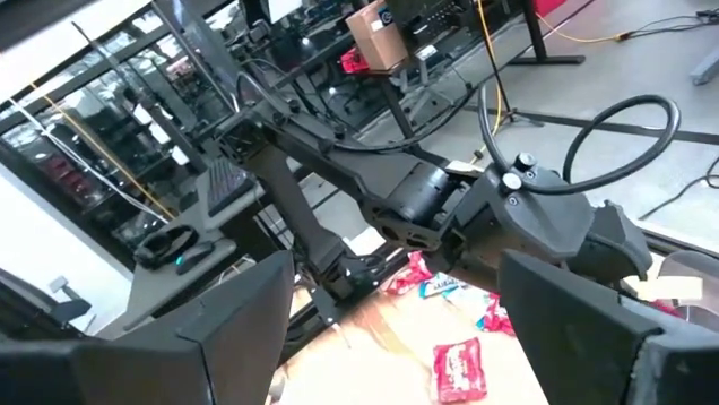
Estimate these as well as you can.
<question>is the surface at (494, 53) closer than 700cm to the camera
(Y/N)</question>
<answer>Y</answer>
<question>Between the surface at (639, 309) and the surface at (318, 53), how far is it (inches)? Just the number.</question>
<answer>144</answer>
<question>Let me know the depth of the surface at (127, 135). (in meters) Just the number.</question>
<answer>3.21</answer>
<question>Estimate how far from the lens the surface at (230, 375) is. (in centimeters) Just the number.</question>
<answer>7</answer>
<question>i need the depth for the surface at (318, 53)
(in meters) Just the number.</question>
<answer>3.42</answer>
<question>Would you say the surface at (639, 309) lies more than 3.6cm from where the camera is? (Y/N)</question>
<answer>Y</answer>
